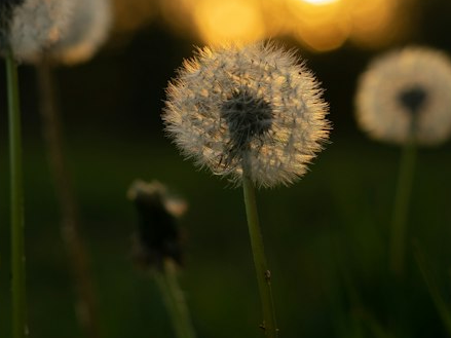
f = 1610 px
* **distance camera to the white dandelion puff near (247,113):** 0.407 m.
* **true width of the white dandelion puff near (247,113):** 0.043 m.
